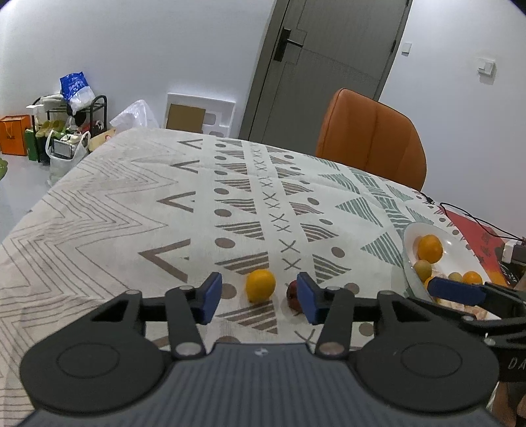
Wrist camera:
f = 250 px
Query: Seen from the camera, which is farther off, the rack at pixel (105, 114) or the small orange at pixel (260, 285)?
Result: rack
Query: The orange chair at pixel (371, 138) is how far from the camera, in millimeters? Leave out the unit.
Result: 728
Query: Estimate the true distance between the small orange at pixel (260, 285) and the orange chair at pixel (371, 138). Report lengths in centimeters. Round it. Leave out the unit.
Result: 73
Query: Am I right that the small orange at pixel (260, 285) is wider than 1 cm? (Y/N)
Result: Y
